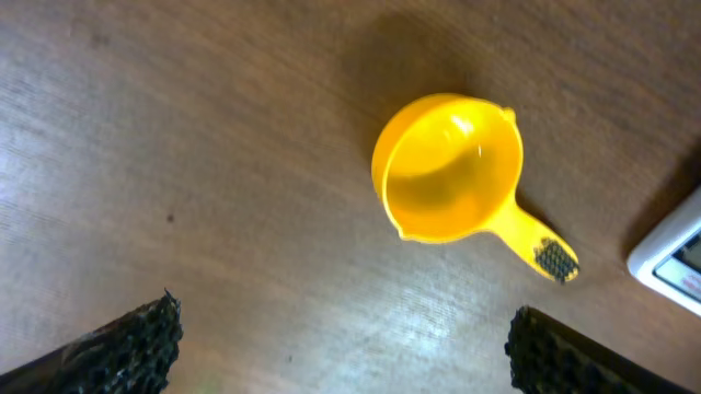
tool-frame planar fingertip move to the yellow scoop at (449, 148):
Right by 5 cm and up by 2 cm.
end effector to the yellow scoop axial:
10 cm.
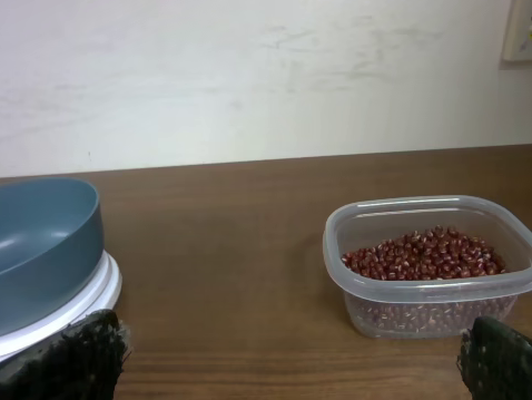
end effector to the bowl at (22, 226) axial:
24 cm.
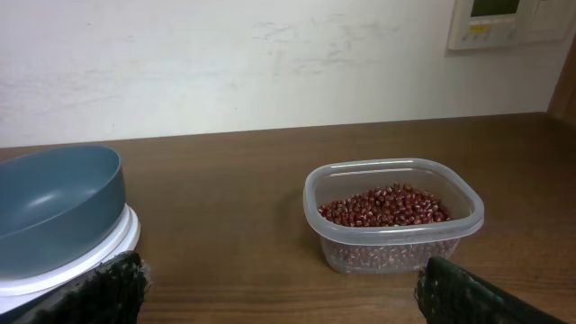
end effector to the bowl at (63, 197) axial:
23 cm.
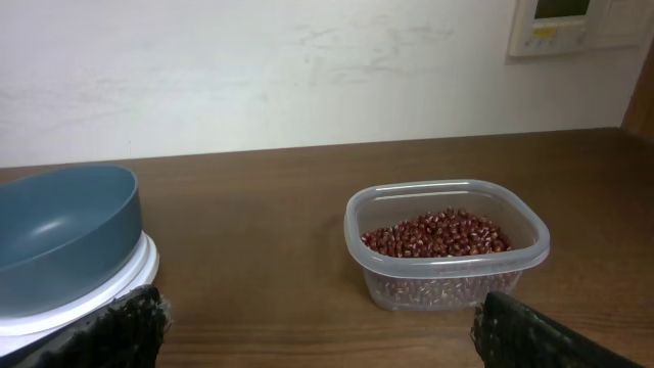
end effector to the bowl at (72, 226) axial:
23 cm.
